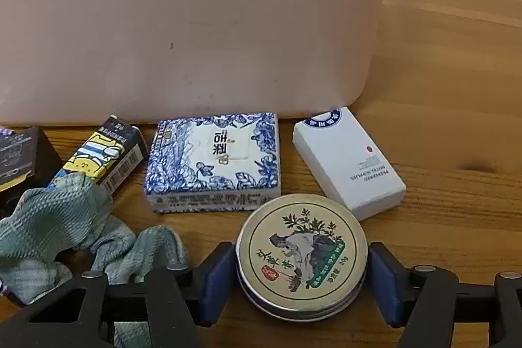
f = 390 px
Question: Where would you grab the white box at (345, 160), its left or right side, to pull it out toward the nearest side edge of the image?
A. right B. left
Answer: A

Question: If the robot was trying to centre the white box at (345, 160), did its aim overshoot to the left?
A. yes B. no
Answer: A

